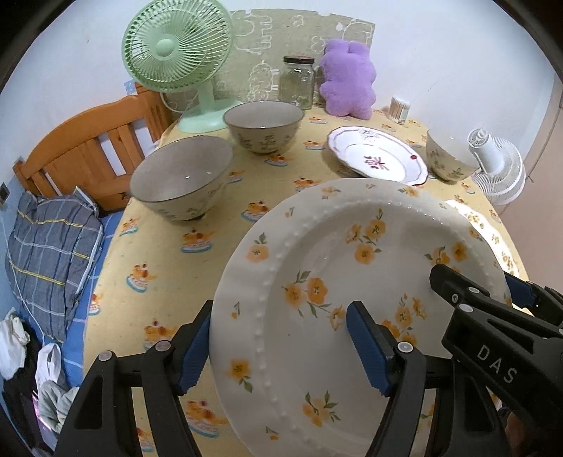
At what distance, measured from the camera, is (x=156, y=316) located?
184 millimetres

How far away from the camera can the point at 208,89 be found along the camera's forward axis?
0.362 meters

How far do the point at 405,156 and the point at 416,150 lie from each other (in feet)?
0.345

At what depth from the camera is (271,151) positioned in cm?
31.2

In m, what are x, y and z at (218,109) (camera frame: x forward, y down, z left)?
(0.414, -0.317, 0.151)

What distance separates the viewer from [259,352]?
0.090 m

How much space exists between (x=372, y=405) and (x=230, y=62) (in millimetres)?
665

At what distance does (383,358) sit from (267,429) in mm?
60

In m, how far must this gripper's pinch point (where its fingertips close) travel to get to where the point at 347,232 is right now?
0.059

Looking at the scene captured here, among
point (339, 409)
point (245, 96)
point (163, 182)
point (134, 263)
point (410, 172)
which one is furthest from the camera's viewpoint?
point (245, 96)

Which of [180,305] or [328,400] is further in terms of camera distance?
[180,305]

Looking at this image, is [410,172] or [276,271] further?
[410,172]

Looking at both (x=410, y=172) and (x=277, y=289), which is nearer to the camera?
(x=277, y=289)

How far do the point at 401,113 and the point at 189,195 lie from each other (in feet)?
1.869

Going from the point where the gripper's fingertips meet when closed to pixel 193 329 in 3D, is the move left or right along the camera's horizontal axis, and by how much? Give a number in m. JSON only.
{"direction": "left", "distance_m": 0.040}

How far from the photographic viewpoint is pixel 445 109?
18.78 inches

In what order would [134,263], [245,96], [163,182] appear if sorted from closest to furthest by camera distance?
[134,263] < [163,182] < [245,96]

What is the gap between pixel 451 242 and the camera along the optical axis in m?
0.123

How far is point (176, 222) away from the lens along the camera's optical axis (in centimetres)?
25.1

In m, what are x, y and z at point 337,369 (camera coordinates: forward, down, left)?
(0.109, 0.073, -0.031)

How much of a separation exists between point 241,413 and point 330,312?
77 millimetres

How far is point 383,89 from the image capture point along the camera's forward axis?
0.461m

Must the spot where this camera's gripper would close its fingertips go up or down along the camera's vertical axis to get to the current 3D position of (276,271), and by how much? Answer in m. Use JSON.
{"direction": "up", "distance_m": 0.022}

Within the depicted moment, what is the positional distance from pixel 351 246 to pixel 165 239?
0.700 feet

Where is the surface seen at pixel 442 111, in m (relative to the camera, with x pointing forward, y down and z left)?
(0.489, -0.464, -0.549)

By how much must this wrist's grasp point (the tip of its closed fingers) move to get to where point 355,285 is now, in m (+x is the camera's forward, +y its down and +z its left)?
(0.001, -0.009, -0.046)

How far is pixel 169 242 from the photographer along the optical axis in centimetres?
23.4
